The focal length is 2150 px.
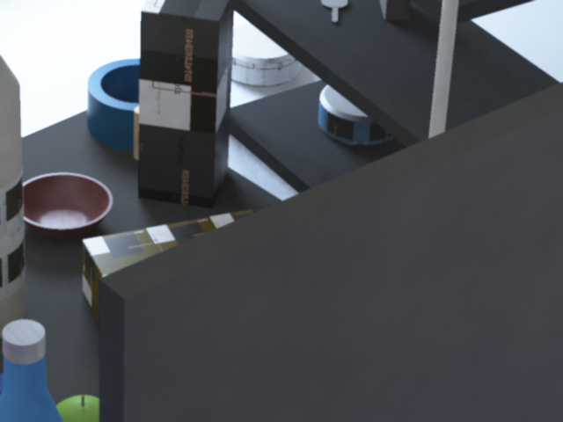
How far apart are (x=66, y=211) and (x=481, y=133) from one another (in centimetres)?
99.2

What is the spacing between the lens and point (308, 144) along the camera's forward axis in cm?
213.9

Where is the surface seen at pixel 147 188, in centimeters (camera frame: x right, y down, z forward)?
(-12.9, -2.2, 206.8)

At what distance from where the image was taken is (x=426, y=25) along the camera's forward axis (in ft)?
6.76

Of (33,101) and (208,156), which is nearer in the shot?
(208,156)

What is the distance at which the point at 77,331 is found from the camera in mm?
1898

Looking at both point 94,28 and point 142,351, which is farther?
point 94,28

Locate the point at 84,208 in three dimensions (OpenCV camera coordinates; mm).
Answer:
(-187, -2, 2047)

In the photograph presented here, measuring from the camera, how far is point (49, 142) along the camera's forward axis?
84.71 inches

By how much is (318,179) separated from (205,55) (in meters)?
0.19

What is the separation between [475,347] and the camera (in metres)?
1.18

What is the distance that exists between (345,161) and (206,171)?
15.3 centimetres

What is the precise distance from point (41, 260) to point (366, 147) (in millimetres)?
360

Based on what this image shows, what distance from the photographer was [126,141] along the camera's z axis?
2.14 m

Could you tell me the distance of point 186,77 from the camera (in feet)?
6.53

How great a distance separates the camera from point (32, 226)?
6.526 feet

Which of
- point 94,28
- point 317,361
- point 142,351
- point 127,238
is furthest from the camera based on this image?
point 94,28
